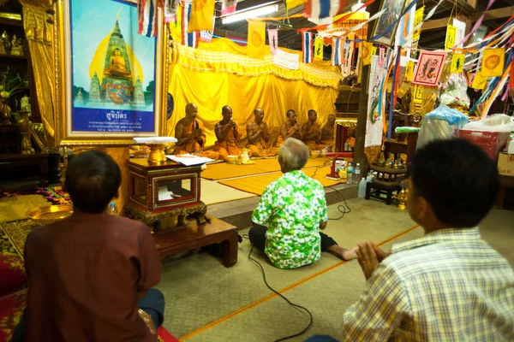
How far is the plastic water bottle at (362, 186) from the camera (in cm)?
517.6
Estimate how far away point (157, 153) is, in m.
2.50
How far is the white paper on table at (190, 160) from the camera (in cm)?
255.9
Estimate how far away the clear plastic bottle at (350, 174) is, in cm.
523.4
